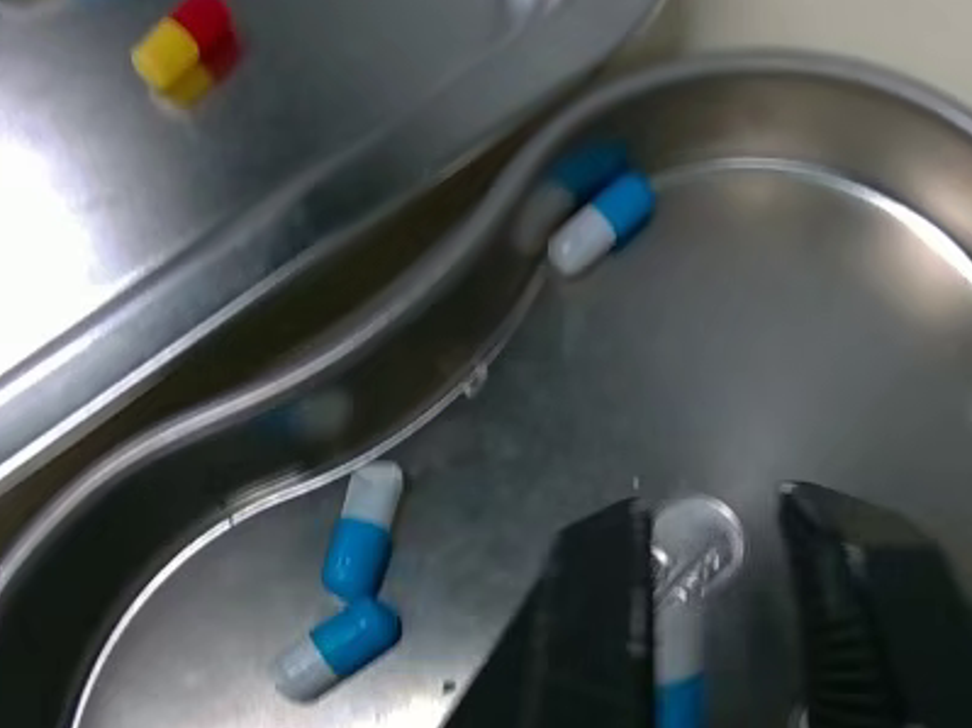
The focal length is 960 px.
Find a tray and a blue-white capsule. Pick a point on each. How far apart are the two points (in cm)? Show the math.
Tray: at (856, 247), depth ≈ 15.5 cm
Blue-white capsule: at (364, 532), depth ≈ 13.1 cm
Offset across the image ≈ 8.6 cm
Depth offset = 15.5 - 13.1 = 2.4 cm
Total distance = sqrt(offset across the image^2 + depth offset^2) = sqrt(8.6^2 + 2.4^2) = 8.9 cm
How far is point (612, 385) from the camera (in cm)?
14.7
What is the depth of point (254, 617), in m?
0.129
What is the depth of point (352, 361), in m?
0.125
